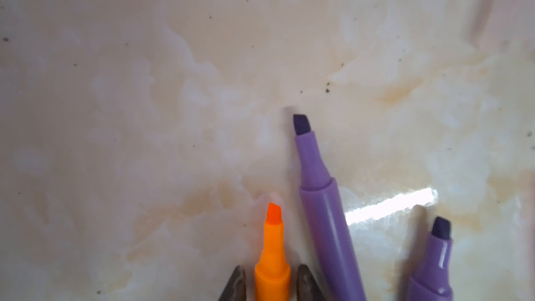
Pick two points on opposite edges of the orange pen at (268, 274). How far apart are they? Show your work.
Real size ≈ 1.4 cm
Endpoints: (254, 274), (290, 274)
Apparent size = 290 - 254 = 36 px
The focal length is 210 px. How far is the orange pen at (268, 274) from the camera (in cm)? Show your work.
Depth = focal length · real size / apparent size = 210 · 1.4 / 36 = 8.2 cm
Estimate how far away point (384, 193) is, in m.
0.085
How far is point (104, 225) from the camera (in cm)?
9.1
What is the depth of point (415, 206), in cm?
8.5
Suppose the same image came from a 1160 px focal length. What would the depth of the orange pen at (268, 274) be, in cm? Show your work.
Depth = focal length · real size / apparent size = 1160 · 1.4 / 36 = 45.1 cm
